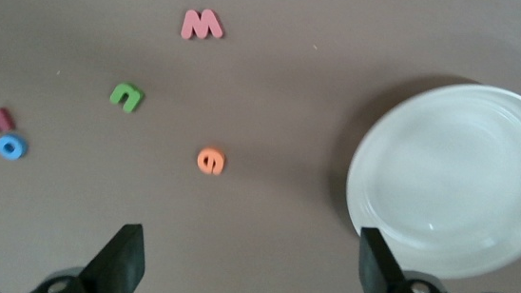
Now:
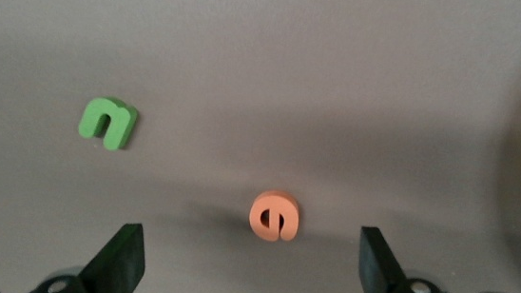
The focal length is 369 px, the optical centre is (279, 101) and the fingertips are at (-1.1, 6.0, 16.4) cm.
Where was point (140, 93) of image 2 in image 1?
[146, 84]
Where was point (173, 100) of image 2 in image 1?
[165, 91]
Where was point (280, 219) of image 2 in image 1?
[213, 163]
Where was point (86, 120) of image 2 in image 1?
[115, 94]
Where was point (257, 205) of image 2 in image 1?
[202, 153]
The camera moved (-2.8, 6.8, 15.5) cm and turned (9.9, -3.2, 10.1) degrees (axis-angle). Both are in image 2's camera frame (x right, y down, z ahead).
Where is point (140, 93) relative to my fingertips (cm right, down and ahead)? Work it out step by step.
In image 1: (146, 84)
Lens distortion: small
Without the rotation = (146, 84) rotated by (-9.9, 3.2, -10.1) degrees = (172, 169)
Parallax in y = 169 - 93 = 76 px
Pixels from centre = 169 - 101 = 68 px
Depth = (focal length * move down - pixels from centre * move ahead) / parallax = (369 * 6.8 - 68 * 15.5) / 76 = (2509.2 - 1054) / 76 = 1455.2 / 76 = 19.1 cm
Right of the camera = (x - centre x) * depth / focal length = (140 - 279) * 19.1 / 369 = -7.2 cm
Down from the camera = (y - centre y) * depth / focal length = (93 - 101) * 19.1 / 369 = -0.4 cm
Offset = (right, down, depth) - fingertips = (-7.2, -0.4, 19.1) - (-1.1, 6.0, 16.4) = (-6.1, -6.4, 2.7) cm
Between the fingers? no
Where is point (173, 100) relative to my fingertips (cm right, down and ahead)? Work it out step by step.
In image 1: (165, 91)
Lens distortion: small
Without the rotation = (165, 91) rotated by (-9.9, 3.2, -10.1) degrees = (191, 173)
Parallax in y = 173 - 100 = 73 px
Pixels from centre = 173 - 101 = 72 px
Depth = (focal length * move down - pixels from centre * move ahead) / parallax = (369 * 6.8 - 72 * 15.5) / 73 = (2509.2 - 1116) / 73 = 1393.2 / 73 = 19.1 cm
Right of the camera = (x - centre x) * depth / focal length = (173 - 279) * 19.1 / 369 = -5.5 cm
Down from the camera = (y - centre y) * depth / focal length = (100 - 101) * 19.1 / 369 = -0.1 cm
Offset = (right, down, depth) - fingertips = (-5.5, -0.1, 19.1) - (-1.1, 6.0, 16.4) = (-4.4, -6.1, 2.7) cm
Between the fingers? no
